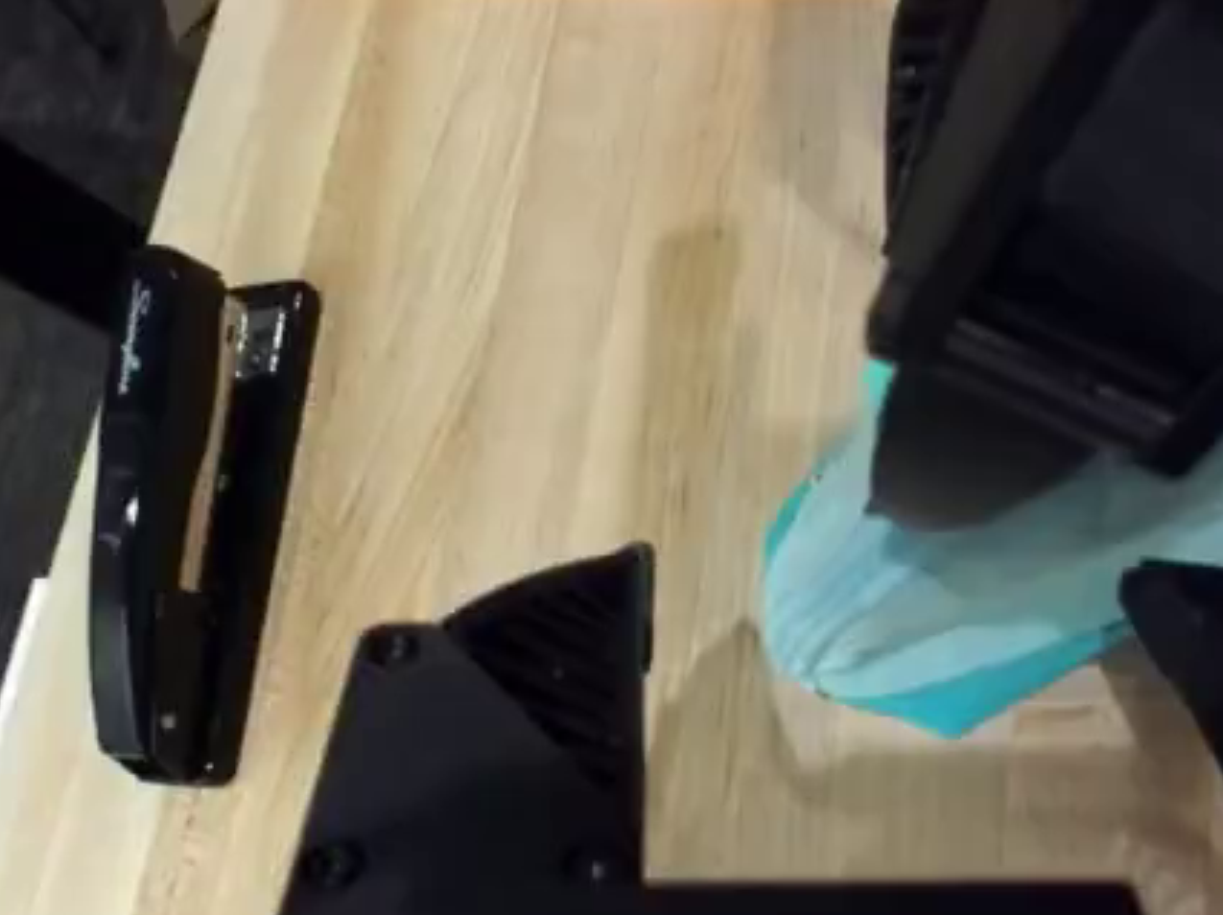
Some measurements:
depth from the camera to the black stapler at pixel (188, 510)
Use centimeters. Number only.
35.3
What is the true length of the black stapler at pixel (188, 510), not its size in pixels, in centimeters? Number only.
16.9
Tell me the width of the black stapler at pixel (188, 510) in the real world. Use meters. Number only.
0.060
